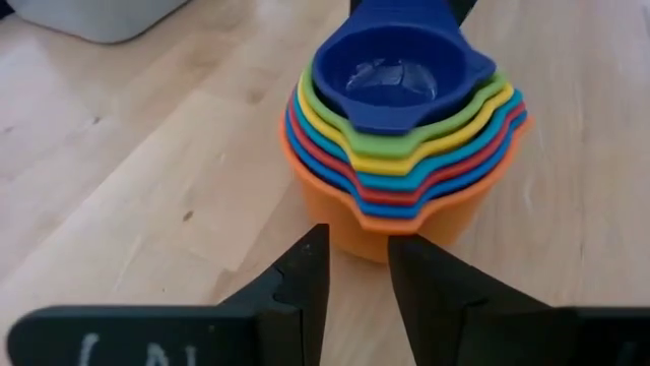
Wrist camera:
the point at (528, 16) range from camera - 268 mm
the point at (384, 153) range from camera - 91 mm
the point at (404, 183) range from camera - 91 mm
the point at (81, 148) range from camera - 186 mm
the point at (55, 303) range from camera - 135 mm
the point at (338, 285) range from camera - 139 mm
